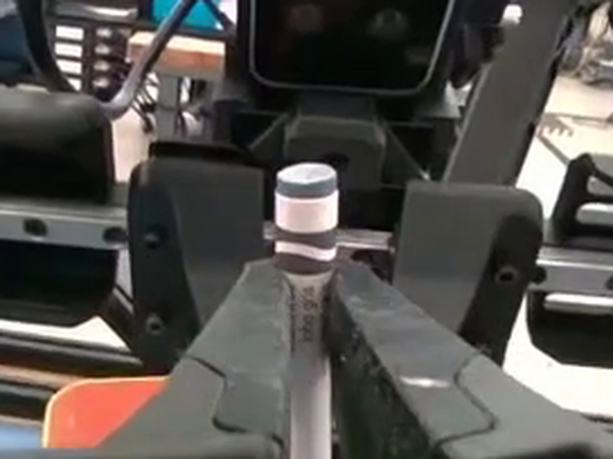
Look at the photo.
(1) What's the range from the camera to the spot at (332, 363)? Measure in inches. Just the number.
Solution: 3.9
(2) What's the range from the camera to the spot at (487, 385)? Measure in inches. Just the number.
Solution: 2.8
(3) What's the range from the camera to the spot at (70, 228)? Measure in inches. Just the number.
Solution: 6.8
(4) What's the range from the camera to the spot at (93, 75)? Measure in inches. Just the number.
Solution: 73.5
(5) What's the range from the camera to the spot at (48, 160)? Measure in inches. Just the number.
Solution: 6.8
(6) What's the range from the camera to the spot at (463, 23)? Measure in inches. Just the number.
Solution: 6.6
